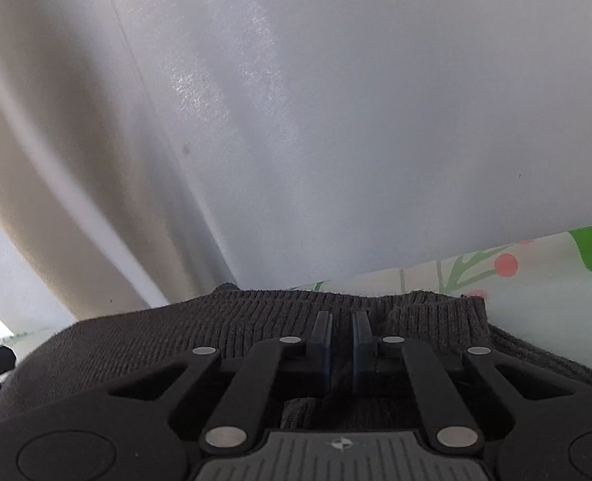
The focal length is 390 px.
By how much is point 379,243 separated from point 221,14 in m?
0.164

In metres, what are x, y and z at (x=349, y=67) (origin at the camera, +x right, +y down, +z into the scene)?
(0.026, -0.088, 0.185)

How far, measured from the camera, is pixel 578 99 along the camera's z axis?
0.565 feet

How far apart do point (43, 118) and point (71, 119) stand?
0.020 meters

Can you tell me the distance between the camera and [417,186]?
0.726 feet

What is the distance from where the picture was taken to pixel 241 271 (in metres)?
0.270

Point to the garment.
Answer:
[253,320]

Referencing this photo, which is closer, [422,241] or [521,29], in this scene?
[521,29]

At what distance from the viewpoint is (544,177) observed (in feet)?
0.673

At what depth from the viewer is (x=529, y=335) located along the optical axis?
13.5cm

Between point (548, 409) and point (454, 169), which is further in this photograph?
point (454, 169)

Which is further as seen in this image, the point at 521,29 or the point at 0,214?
the point at 0,214

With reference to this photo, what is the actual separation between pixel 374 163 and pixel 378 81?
0.047 meters

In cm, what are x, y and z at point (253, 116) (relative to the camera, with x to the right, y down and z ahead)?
(-2.4, -6.7, 20.6)

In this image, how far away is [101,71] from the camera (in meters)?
0.197

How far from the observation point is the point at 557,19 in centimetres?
14.9

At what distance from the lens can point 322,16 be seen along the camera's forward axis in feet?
0.558

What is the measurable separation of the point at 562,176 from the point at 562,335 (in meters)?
0.124
